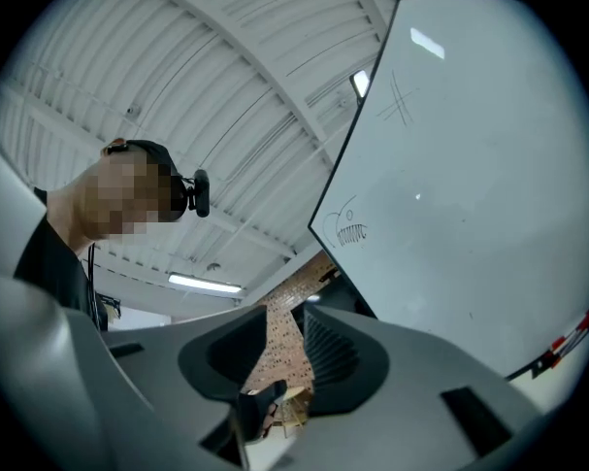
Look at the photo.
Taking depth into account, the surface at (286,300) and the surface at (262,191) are 76 in apart.
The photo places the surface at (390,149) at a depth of 14 in.
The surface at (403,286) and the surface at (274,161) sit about 68 in from each other.
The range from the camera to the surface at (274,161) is 64 in.
